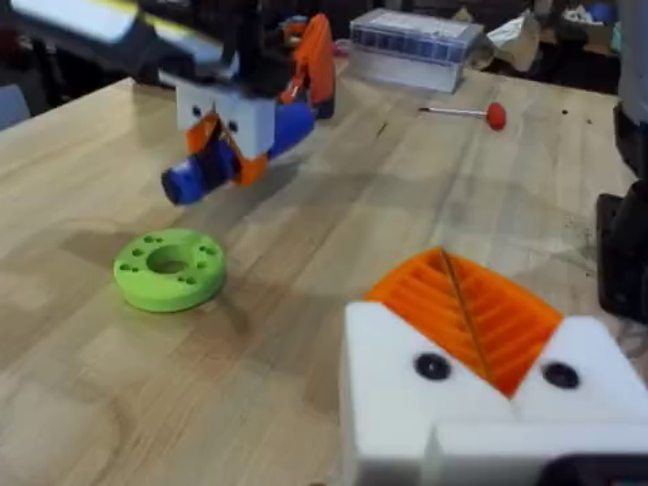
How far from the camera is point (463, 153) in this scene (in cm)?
63.9

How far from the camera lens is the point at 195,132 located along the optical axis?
1.468ft

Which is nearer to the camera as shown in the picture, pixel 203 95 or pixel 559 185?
pixel 203 95

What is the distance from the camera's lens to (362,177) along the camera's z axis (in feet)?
1.89

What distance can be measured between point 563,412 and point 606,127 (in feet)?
2.51

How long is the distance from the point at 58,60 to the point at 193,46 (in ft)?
8.03

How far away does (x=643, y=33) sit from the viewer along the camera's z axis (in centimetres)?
34.1

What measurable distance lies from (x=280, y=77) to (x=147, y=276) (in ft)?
0.63

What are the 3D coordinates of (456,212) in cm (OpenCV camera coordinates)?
(14.2, -3.2, 52.5)

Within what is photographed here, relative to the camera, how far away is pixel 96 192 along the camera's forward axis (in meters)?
0.52

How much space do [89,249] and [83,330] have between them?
0.10m

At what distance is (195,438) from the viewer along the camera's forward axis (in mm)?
302

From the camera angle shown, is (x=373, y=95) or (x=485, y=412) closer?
(x=485, y=412)

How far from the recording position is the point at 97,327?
369 millimetres

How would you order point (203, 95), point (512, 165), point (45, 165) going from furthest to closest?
point (512, 165), point (45, 165), point (203, 95)

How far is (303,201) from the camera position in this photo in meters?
0.53

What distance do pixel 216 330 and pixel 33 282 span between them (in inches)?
6.44

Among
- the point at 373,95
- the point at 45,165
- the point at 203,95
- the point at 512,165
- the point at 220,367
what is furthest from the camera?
the point at 373,95

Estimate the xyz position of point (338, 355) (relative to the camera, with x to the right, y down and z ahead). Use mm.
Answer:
(10, 83, 360)

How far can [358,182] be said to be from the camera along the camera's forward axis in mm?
563

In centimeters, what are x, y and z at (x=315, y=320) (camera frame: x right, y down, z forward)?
(-0.7, 6.1, 38.8)

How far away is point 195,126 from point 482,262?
11.46 inches

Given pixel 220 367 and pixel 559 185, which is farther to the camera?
pixel 559 185
